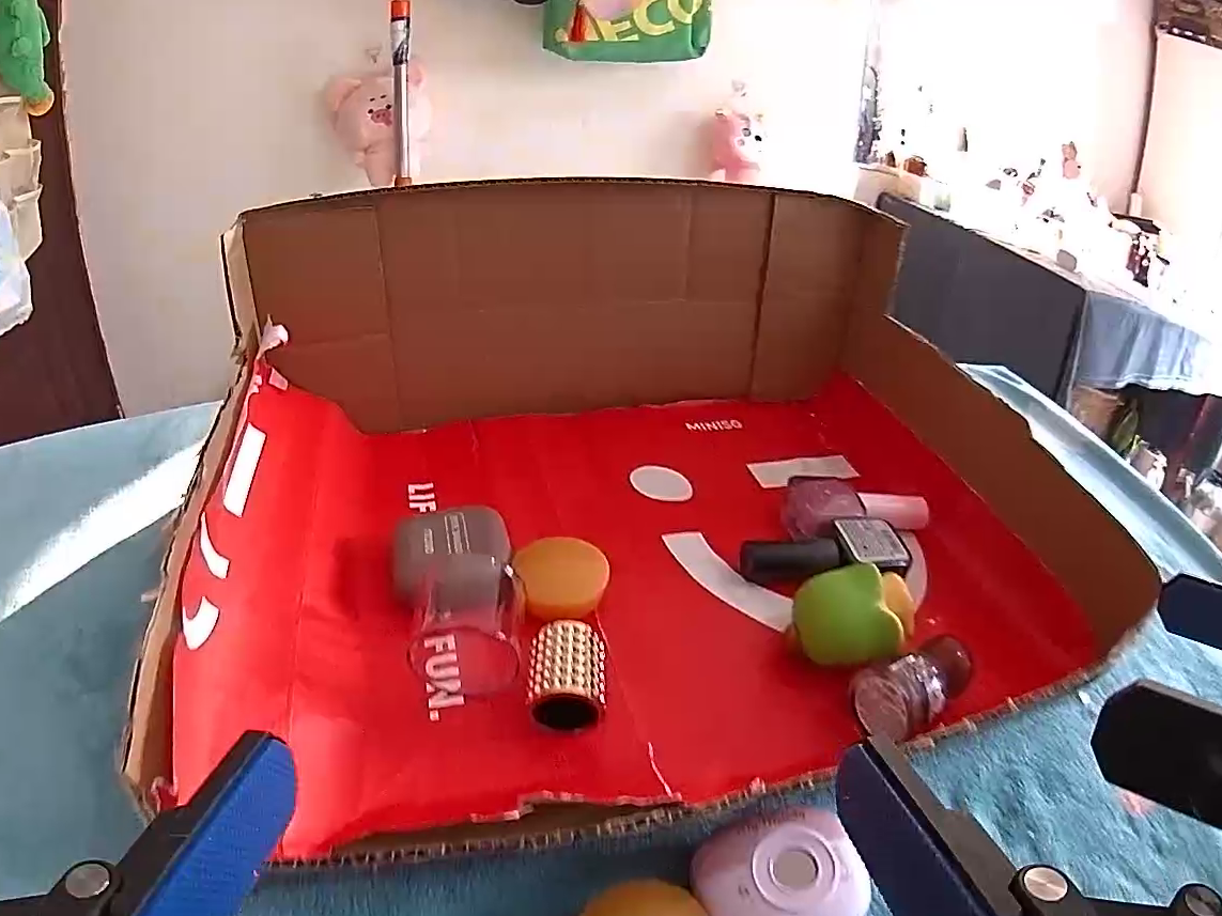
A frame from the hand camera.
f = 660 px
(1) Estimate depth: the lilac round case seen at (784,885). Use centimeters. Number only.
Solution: 15.6
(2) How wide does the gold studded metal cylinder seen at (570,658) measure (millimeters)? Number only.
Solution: 25
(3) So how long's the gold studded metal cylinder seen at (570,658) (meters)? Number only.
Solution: 0.037
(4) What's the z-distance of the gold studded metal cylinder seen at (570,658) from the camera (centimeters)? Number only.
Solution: 20.9
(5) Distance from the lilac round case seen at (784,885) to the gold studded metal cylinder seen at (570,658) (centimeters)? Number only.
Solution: 9.7
